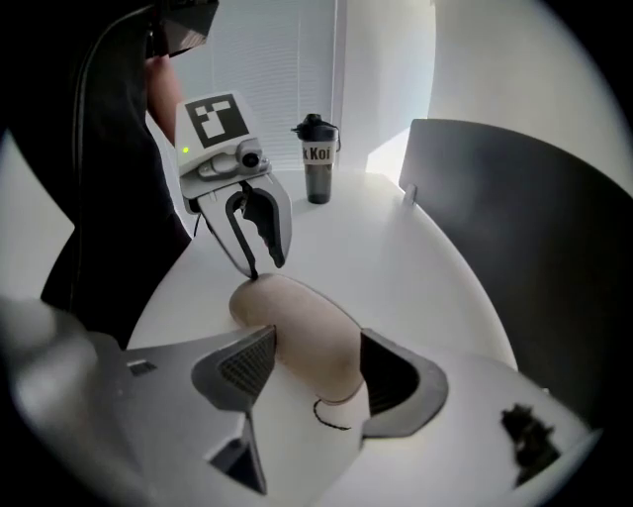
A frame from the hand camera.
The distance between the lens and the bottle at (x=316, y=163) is 0.324 meters.
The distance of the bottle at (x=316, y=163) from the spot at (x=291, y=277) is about 0.270 meters.
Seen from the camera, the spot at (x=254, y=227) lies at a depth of 0.339 meters.
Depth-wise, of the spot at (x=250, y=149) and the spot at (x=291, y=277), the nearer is the spot at (x=250, y=149).
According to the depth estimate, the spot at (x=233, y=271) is 0.242 meters from the camera.
